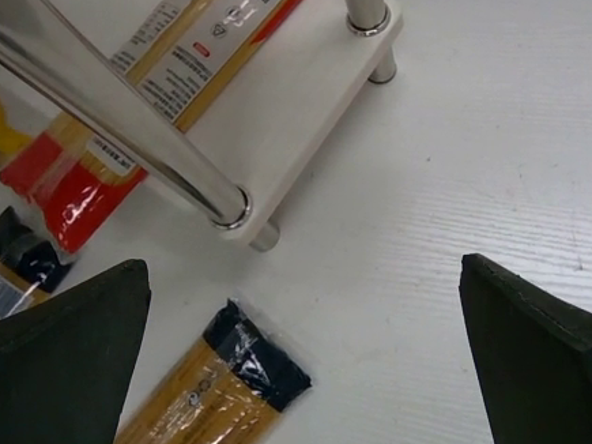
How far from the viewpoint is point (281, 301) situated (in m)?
0.376

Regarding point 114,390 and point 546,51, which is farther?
point 546,51

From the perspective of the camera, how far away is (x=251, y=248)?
1.293ft

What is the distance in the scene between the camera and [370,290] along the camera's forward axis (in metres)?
0.361

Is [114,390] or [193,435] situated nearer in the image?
[114,390]

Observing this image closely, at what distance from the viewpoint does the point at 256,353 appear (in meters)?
0.347

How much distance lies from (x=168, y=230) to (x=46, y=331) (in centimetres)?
32.1

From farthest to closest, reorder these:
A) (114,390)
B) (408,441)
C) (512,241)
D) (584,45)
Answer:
(584,45), (512,241), (408,441), (114,390)

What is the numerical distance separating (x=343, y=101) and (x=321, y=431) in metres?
0.208

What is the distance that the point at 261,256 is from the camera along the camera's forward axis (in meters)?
0.391

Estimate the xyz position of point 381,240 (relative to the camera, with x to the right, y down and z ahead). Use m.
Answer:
(0.059, 0.012, 0.371)

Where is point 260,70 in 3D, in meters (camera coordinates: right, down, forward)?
(-0.024, -0.103, 0.362)

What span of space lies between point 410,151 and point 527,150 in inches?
3.19

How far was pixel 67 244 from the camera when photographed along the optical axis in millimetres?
345

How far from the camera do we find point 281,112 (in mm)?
346

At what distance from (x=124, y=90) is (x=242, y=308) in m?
0.208

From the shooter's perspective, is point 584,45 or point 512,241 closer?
point 512,241

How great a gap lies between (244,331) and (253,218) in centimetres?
7.7

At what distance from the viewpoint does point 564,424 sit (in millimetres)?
80

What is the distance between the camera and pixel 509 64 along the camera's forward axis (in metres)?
0.390

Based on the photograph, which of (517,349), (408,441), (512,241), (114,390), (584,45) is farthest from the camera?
(584,45)

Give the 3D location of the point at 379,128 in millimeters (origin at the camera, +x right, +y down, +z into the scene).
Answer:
(63, -70, 400)

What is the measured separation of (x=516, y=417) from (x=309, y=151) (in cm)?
25.4
